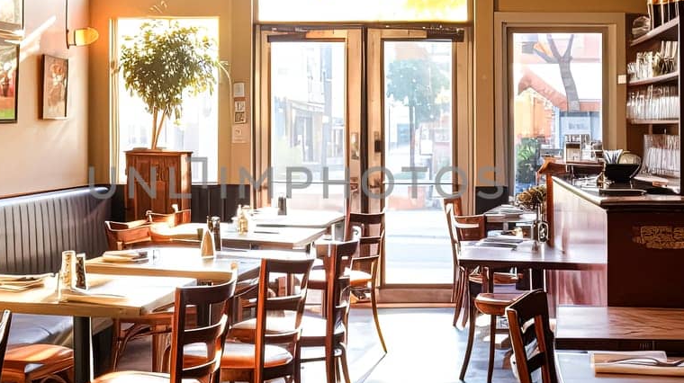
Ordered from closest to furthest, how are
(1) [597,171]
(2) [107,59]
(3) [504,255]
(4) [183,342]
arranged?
1. (4) [183,342]
2. (3) [504,255]
3. (1) [597,171]
4. (2) [107,59]

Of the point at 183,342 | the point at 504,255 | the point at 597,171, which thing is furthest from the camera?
the point at 597,171

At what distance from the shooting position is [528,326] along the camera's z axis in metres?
3.88

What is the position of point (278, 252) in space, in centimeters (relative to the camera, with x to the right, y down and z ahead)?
(-46, 43, 661)

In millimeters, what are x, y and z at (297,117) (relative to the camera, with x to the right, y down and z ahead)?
(-461, -760, 9487)

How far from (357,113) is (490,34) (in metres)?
1.54

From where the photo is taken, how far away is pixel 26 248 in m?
6.85

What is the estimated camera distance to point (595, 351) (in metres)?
3.19

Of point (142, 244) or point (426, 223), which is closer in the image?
point (142, 244)

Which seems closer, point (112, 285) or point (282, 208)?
point (112, 285)

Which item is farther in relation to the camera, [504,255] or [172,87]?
[172,87]

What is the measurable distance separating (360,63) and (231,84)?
52.0 inches

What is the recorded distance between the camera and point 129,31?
9.18 meters

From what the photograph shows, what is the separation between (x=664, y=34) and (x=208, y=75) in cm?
414

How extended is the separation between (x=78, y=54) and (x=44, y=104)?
111 cm

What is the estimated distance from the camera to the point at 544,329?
124 inches

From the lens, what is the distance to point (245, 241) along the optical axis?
6.32m

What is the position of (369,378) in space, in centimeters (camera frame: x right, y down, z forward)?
(18, 126, 630)

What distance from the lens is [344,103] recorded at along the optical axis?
9.50m

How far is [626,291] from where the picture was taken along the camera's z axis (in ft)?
13.2

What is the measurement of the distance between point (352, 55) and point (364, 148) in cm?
96

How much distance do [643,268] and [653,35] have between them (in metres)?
2.54

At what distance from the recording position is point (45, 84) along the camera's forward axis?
7.83 metres
